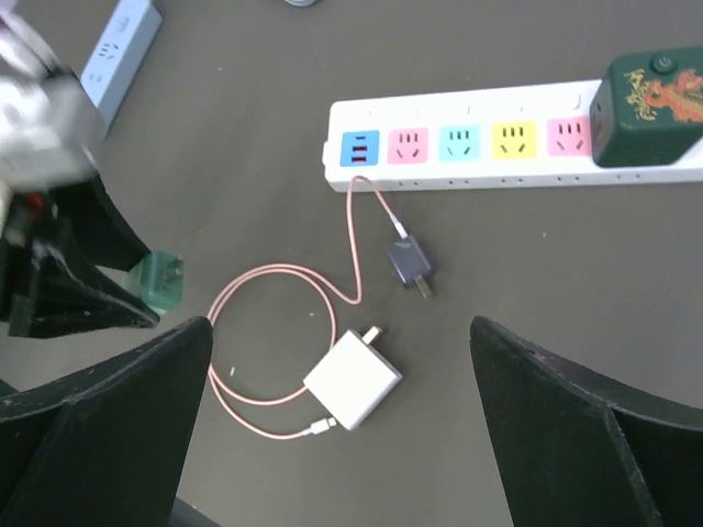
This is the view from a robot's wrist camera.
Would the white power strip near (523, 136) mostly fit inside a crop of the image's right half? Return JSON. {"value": "yes"}
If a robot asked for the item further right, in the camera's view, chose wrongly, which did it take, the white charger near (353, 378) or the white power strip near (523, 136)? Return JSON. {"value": "the white charger"}
